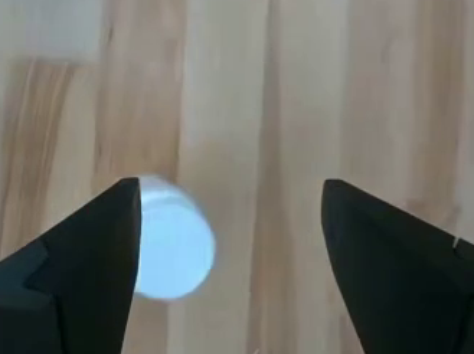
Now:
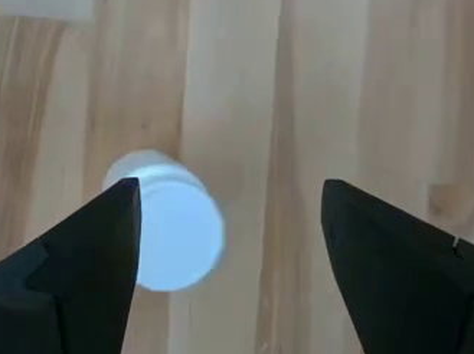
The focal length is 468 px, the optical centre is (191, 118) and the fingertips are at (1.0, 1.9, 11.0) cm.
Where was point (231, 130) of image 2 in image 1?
[223, 156]
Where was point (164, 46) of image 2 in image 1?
[162, 83]
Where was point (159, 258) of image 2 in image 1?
[158, 271]
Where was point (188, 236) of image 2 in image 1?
[183, 253]
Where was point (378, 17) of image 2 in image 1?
[354, 54]
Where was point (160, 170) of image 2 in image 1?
[159, 194]
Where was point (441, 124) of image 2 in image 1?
[413, 147]
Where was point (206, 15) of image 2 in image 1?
[200, 55]
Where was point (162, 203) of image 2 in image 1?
[161, 224]
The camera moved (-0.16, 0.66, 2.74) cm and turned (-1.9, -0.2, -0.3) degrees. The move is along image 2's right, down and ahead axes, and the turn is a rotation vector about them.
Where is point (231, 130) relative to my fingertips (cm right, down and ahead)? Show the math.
In image 1: (223, 156)
Lens distortion: small
With the camera's turn undone = (223, 156) rotated by (1.9, 0.2, 0.3) degrees = (224, 141)
Parallax in y = 141 - 130 = 11 px
Pixels from centre = 141 - 118 = 23 px
Depth = (focal length * move down - pixels from centre * move ahead) / parallax = (468 * 0.66 - 23 * 2.74) / 11 = (308.88 - 63.02) / 11 = 245.86 / 11 = 22.4 cm
Right of the camera = (x - centre x) * depth / focal length = (231 - 191) * 22.4 / 468 = 1.9 cm
Down from the camera = (y - centre y) * depth / focal length = (130 - 118) * 22.4 / 468 = 0.6 cm
Offset = (right, down, depth) - fingertips = (1.9, 0.6, 22.4) - (1.0, 1.9, 11.0) = (0.9, -1.3, 11.4) cm
If I closed now, would that point be between the fingertips? no
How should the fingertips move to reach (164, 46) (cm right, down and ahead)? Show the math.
In image 1: (162, 83)
Lens distortion: small
With the camera's turn undone = (162, 83) rotated by (1.9, 0.2, 0.3) degrees = (164, 67)
Parallax in y = 67 - 46 = 21 px
Pixels from centre = 67 - 118 = -51 px
Depth = (focal length * move down - pixels from centre * move ahead) / parallax = (468 * 0.66 - (-51) * 2.74) / 21 = (308.88 - (-139.74)) / 21 = 448.62 / 21 = 21.4 cm
Right of the camera = (x - centre x) * depth / focal length = (164 - 191) * 21.4 / 468 = -1.2 cm
Down from the camera = (y - centre y) * depth / focal length = (46 - 118) * 21.4 / 468 = -3.3 cm
Offset = (right, down, depth) - fingertips = (-1.2, -3.3, 21.4) - (1.0, 1.9, 11.0) = (-2.2, -5.2, 10.4) cm
If I closed now, would that point be between the fingertips? no
